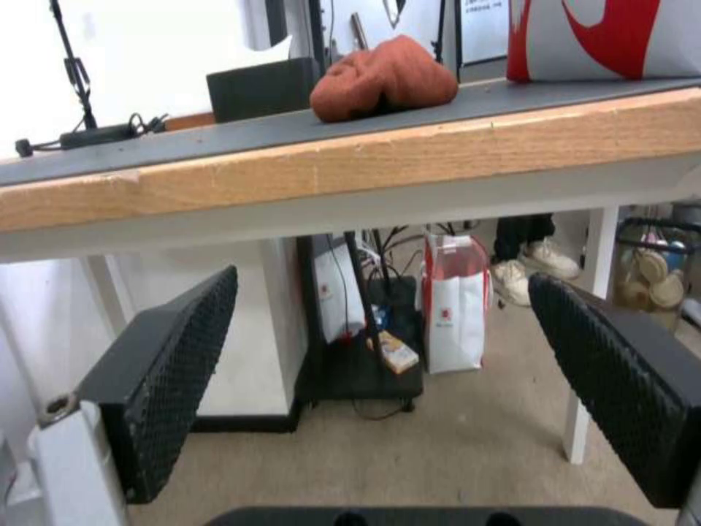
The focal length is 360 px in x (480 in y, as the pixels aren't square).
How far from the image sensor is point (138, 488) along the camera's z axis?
0.072m

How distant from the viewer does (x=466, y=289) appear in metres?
1.075

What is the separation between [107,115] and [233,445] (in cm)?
83.2

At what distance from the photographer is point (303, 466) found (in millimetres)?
1074

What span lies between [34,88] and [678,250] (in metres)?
2.090

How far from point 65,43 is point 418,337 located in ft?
3.912

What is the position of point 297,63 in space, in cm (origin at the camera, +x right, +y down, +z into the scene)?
(-11.2, -31.8, 74.8)

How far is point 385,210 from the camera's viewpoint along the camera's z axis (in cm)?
23.0

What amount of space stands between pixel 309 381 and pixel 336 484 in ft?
0.940

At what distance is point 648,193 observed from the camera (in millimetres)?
208

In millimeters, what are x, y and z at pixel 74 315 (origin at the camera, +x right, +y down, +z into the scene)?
(-908, 127, 1164)

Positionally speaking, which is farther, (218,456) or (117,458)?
(218,456)

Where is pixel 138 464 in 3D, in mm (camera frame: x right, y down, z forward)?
(-42, 30, 70)

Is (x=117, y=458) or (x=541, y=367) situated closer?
(x=117, y=458)

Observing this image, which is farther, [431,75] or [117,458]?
[431,75]

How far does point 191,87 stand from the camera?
892 millimetres

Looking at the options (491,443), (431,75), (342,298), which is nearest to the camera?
(431,75)

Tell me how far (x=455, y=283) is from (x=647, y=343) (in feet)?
3.341

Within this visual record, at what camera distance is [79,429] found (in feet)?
0.203

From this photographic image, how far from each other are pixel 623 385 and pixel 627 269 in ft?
5.382

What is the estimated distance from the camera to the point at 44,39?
91.2 cm

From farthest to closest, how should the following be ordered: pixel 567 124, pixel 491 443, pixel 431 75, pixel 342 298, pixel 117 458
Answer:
pixel 342 298 → pixel 491 443 → pixel 431 75 → pixel 567 124 → pixel 117 458

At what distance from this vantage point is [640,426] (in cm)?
7.7
